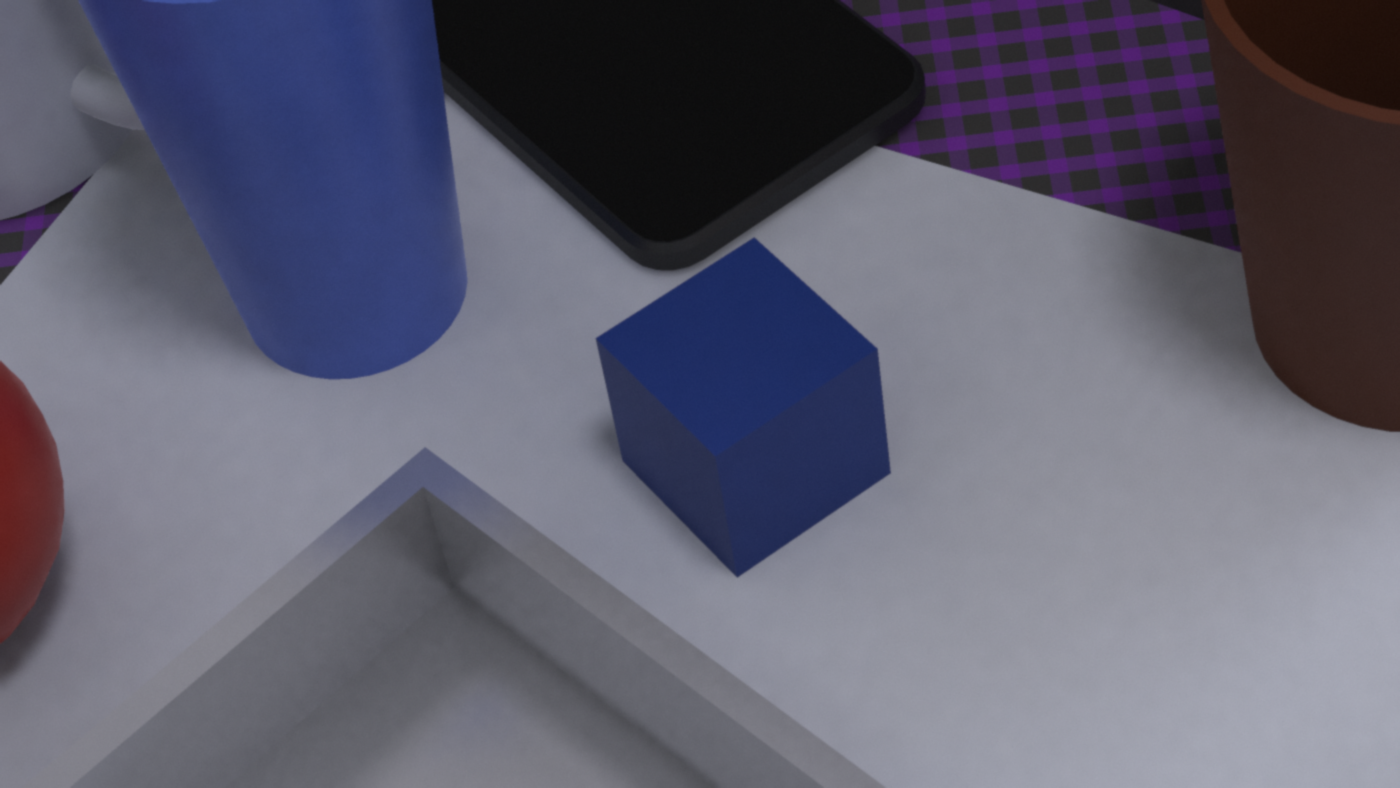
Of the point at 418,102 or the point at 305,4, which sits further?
the point at 418,102

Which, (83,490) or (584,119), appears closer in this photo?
(83,490)

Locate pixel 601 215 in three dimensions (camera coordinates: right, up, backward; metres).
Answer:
(-0.020, 0.036, -0.589)

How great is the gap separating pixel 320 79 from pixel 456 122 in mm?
113

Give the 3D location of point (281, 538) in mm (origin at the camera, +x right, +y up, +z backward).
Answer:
(-80, -27, -555)

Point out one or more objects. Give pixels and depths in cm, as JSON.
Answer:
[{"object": "block", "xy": [746, 405], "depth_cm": 51.5}]

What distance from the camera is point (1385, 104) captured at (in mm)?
554

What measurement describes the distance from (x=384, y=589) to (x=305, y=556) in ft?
0.065

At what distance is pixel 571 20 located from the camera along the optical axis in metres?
0.624

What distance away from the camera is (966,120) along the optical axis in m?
0.605

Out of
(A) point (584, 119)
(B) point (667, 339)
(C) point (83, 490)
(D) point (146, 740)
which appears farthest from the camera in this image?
(A) point (584, 119)

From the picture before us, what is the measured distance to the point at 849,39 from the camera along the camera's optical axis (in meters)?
0.611

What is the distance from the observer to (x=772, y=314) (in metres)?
0.528

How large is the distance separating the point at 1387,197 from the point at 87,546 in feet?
0.824

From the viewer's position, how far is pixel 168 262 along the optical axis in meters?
0.604

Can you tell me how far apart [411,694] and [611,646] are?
1.86 inches

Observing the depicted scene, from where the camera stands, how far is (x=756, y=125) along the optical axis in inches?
23.54

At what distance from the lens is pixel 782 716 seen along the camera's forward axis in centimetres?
47.6
